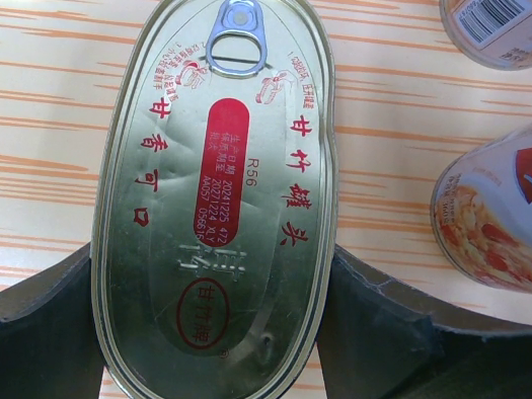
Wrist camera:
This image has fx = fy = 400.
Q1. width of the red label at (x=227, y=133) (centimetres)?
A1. ~1.3 cm

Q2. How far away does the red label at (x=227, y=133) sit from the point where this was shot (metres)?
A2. ~0.120 m

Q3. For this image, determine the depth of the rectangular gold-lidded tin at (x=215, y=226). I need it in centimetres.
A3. ~11.5 cm

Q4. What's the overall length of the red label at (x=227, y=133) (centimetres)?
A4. ~4.6 cm

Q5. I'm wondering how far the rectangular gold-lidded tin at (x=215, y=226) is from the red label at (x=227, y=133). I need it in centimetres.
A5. ~2.8 cm

